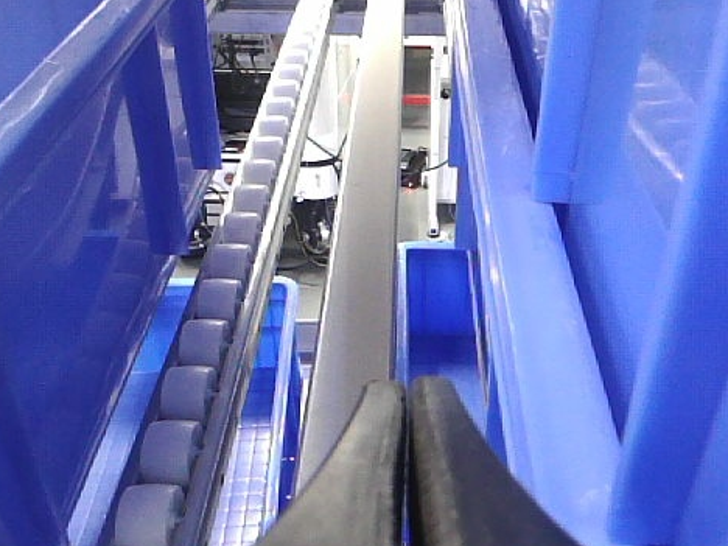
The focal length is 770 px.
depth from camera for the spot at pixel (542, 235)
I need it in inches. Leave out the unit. 7.7
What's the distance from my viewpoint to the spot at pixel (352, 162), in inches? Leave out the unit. 21.9
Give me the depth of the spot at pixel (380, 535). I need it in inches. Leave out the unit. 3.0
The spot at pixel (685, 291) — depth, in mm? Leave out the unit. 89
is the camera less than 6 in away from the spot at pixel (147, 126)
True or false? False.
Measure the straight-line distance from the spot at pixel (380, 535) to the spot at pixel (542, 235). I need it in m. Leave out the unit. 0.132
